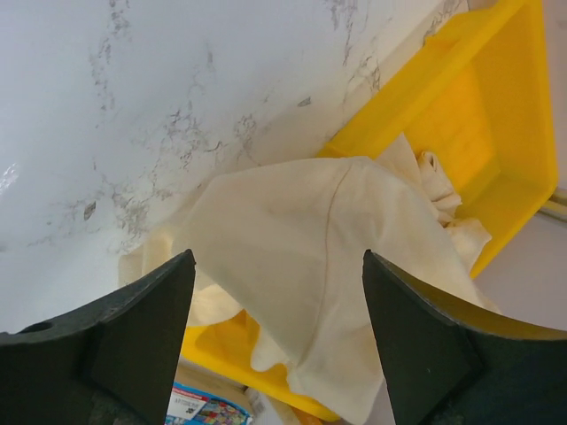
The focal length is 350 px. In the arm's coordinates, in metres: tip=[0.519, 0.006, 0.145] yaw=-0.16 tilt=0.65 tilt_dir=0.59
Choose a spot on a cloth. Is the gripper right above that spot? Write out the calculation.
Cloth: at (278, 235)
Where the gripper would land: (223, 208)
Error right in the picture ~ 0.025 m
Error up in the picture ~ -0.015 m
Picture right, in the arm's axes = (cos(yaw), sin(yaw)) = (cos(-0.16), sin(-0.16)) = (0.987, -0.159)
Picture up, in the arm's axes = (-sin(yaw), cos(yaw)) = (0.159, 0.987)
Move = error right * picture right + error up * picture up = 0.025 * (0.987, -0.159) + (-0.015) * (0.159, 0.987) = (0.022, -0.019) m
Goal = tip + move = (0.519, 0.006) + (0.022, -0.019) = (0.541, -0.013) m
Length of the move = sqrt(0.022**2 + (-0.019)**2) = 0.029 m
Lined up (within 0.02 m)? 0.029 >= 0.02, so no
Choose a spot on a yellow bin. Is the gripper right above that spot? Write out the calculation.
Yellow bin: at (467, 101)
Where the gripper would land: (223, 208)
Error right in the picture ~ 0.283 m
Error up in the picture ~ 0.036 m
Picture right, in the arm's axes = (cos(yaw), sin(yaw)) = (cos(-0.16), sin(-0.16)) = (0.987, -0.159)
Picture up, in the arm's axes = (-sin(yaw), cos(yaw)) = (0.159, 0.987)
Move = error right * picture right + error up * picture up = 0.283 * (0.987, -0.159) + 0.036 * (0.159, 0.987) = (0.285, -0.009) m
Goal = tip + move = (0.519, 0.006) + (0.285, -0.009) = (0.804, -0.003) m
Length of the move = sqrt(0.285**2 + (-0.009)**2) = 0.285 m
Lined up (within 0.02 m)? 0.285 >= 0.02, so no
